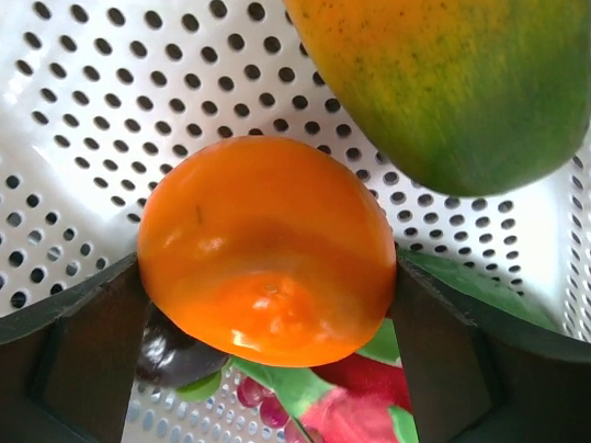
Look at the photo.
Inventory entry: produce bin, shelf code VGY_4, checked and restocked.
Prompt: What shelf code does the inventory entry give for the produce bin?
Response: VGY_4

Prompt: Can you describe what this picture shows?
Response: A gripper with two dark fingers is around a shiny orange fruit or vegetable, above a white perforated container that holds other colourful produce.

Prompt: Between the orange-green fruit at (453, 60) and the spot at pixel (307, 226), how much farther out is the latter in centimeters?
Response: 2.5 cm

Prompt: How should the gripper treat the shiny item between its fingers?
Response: Hold it with a gentle, even squeeze so its smooth skin isn't dented and it doesn't slip.

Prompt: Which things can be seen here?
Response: A shiny orange fruit or vegetable, a larger orange and green one, a dark purple item, small pinkish-red round things, some red and green pieces, a white container with holes, and two dark gripper fingers.

